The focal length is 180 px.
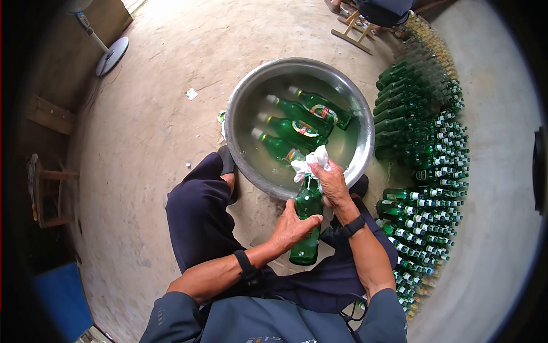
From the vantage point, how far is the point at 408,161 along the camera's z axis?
2.891 ft

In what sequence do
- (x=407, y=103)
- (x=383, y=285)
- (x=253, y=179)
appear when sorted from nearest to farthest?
(x=383, y=285), (x=253, y=179), (x=407, y=103)

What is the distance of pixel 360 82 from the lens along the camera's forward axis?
89.2 centimetres

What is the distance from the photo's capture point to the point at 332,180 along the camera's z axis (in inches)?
14.28

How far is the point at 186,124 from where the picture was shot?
74.2cm

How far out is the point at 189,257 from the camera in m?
0.293

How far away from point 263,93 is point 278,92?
54mm

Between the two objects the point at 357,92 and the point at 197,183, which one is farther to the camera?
the point at 357,92

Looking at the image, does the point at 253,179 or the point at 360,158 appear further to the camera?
the point at 360,158

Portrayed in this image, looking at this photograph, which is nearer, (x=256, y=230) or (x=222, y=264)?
(x=222, y=264)

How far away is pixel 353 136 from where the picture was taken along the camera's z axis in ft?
1.846

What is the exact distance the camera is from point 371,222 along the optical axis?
1.707 feet

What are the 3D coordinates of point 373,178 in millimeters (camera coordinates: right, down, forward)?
(501, 36, 842)

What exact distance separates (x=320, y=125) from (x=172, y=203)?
1.576 ft

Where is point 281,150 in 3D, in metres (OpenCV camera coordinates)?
(0.006, -0.066, 0.540)

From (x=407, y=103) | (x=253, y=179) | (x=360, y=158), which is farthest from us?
(x=407, y=103)

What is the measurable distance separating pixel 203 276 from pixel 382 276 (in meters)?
0.365

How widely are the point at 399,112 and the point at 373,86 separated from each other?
0.337m

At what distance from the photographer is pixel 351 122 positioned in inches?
21.87

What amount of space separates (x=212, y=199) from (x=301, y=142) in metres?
0.329

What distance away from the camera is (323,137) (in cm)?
53.4

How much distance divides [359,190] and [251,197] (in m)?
0.505

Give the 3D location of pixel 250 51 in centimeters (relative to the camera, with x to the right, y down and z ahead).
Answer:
(-16.4, -67.0, 79.8)
